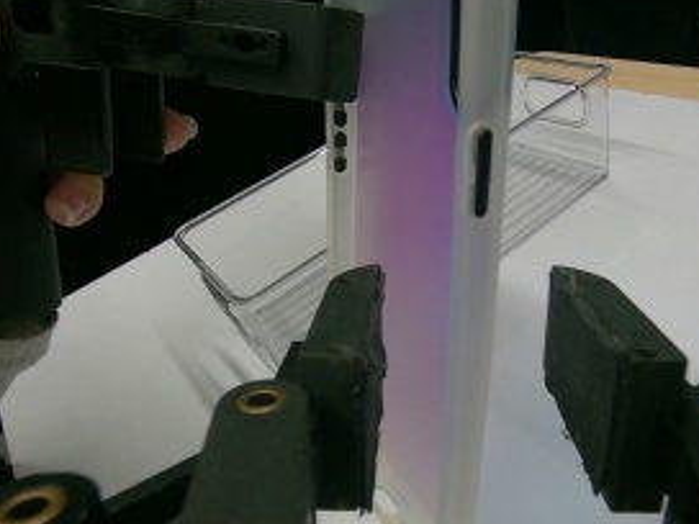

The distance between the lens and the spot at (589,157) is 0.36 meters.
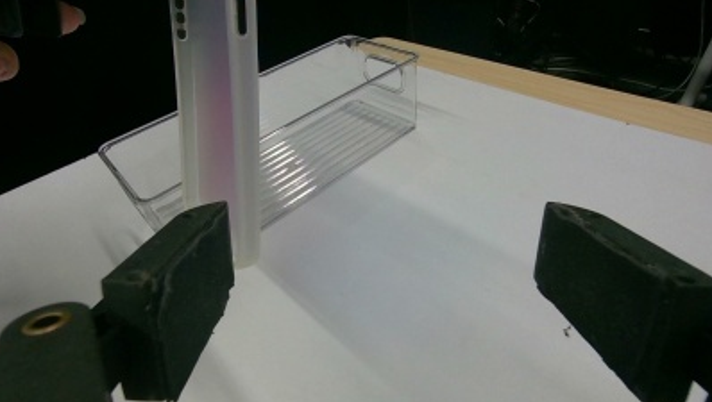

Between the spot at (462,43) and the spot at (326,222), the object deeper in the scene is the spot at (462,43).
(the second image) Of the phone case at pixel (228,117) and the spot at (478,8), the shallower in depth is the phone case at pixel (228,117).
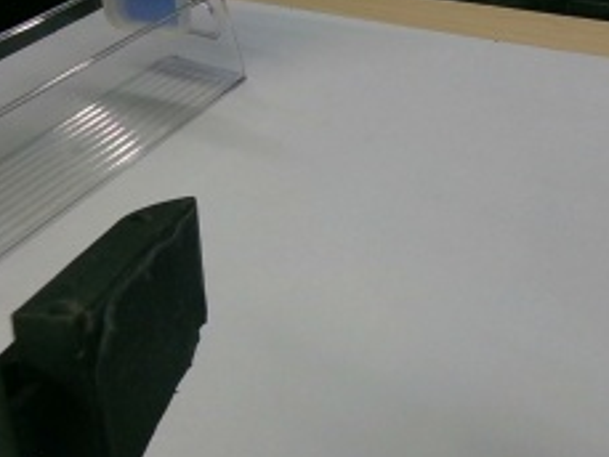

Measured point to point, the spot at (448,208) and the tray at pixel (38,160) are 0.28 meters apart.
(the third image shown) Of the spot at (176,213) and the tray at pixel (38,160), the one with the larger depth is the tray at pixel (38,160).
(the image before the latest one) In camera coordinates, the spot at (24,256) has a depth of 0.31 meters.
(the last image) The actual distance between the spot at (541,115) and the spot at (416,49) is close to 0.13 meters.
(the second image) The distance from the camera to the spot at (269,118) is 0.43 meters.
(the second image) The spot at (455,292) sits 0.25 meters from the camera.
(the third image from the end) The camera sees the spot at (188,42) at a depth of 0.13 meters.
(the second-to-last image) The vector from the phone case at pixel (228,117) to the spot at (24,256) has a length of 0.27 meters.
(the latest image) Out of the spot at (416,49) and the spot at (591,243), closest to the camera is the spot at (591,243).
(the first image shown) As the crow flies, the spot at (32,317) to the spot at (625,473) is 0.20 meters.
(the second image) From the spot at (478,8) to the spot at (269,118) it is 1.41 meters.
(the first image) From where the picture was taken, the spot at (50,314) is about 0.21 meters away.
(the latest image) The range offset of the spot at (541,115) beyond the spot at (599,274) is 0.09 meters.
